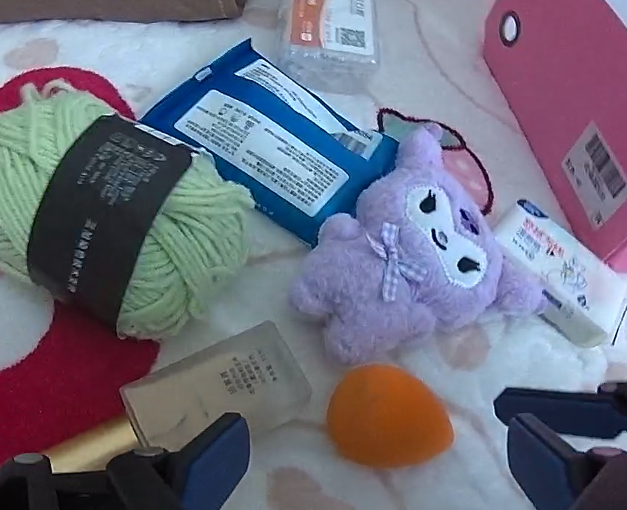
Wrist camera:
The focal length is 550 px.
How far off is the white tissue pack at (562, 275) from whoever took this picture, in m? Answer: about 0.257 m
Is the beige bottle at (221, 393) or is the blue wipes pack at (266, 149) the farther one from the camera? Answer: the blue wipes pack
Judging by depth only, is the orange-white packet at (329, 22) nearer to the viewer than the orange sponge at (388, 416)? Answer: no
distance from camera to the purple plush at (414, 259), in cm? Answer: about 22.6 cm
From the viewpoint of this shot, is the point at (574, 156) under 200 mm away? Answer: no
